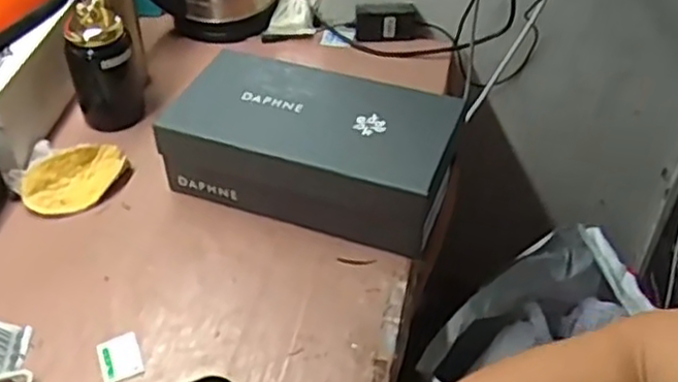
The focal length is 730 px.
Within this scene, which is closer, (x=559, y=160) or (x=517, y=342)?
(x=517, y=342)

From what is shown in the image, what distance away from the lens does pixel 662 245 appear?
3.824 feet

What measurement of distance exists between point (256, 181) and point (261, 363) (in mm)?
189

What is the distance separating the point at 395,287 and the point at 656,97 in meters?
0.602

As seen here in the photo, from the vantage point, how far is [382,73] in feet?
3.340

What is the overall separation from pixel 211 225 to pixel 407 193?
229mm

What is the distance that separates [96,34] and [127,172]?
0.532 ft

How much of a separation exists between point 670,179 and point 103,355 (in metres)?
0.908

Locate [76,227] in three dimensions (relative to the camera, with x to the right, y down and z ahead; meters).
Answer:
(-0.283, 0.039, 0.782)

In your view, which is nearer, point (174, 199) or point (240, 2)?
point (174, 199)

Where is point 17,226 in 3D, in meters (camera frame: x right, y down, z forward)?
(-0.344, 0.038, 0.773)

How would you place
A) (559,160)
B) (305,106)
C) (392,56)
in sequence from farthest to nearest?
(559,160), (392,56), (305,106)

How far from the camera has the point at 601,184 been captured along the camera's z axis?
1184mm

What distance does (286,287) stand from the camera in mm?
725

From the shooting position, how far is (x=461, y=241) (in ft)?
4.067

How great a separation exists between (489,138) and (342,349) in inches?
21.86

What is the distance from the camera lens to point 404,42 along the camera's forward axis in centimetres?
101.3

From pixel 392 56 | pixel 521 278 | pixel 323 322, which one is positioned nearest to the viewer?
pixel 323 322

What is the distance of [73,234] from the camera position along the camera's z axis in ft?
2.538

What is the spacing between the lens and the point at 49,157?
80.1cm

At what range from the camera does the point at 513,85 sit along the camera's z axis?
42.11 inches

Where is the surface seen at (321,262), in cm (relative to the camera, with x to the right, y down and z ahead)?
(-1.8, 7.2, 74.4)
